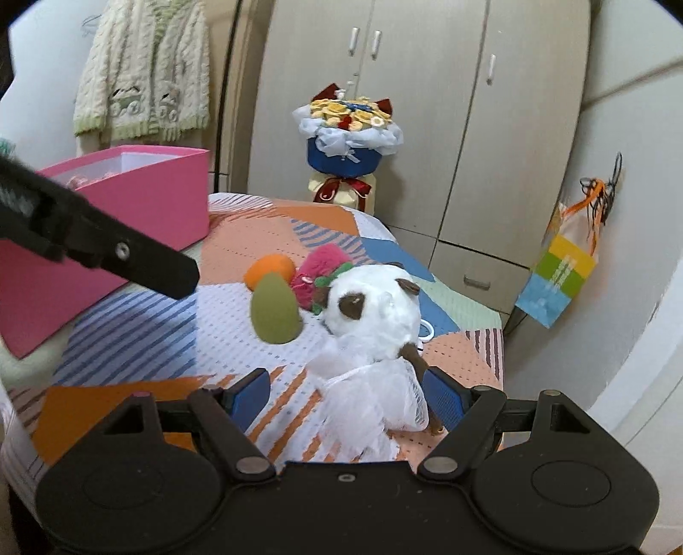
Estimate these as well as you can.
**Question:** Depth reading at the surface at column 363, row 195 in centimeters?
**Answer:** 79.8

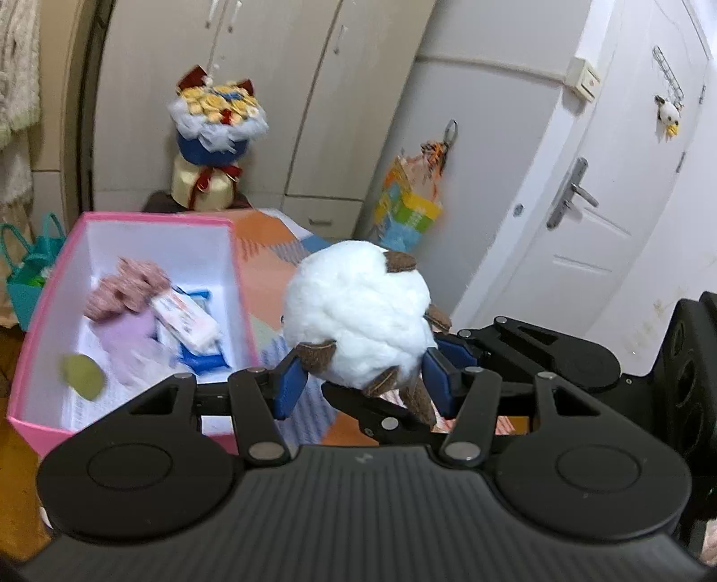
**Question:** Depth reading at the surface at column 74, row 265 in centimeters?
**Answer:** 27.2

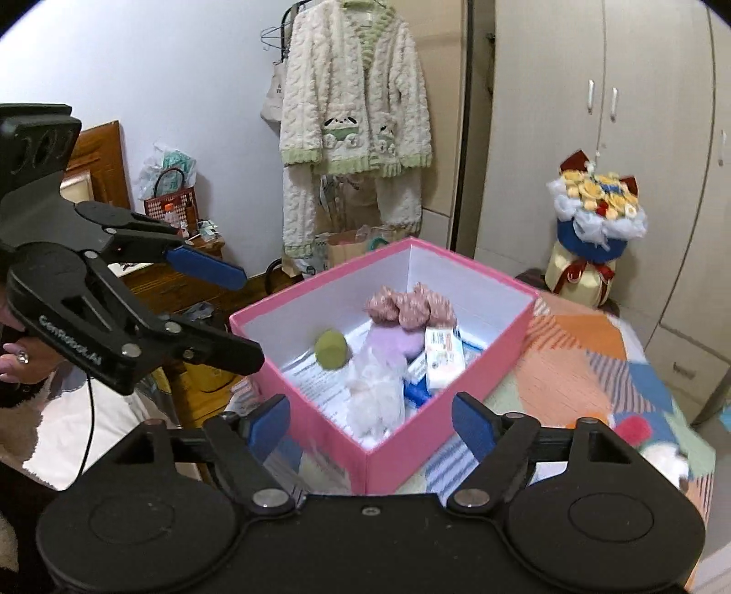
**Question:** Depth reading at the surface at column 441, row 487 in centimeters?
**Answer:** 29.4

